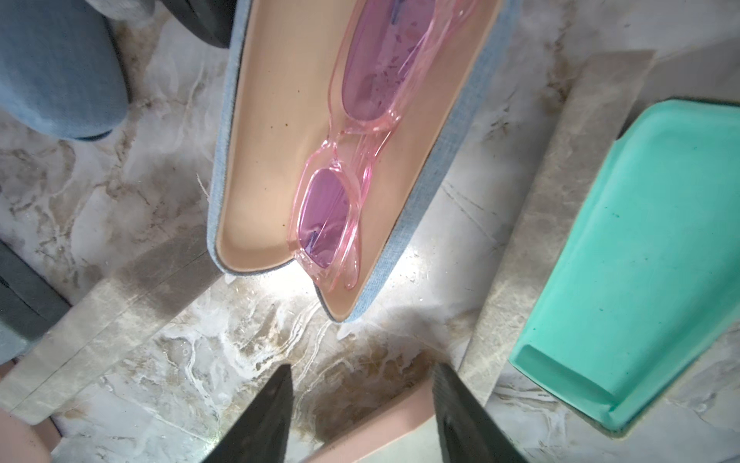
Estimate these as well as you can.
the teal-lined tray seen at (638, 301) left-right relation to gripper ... Right
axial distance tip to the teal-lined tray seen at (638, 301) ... 0.049 m
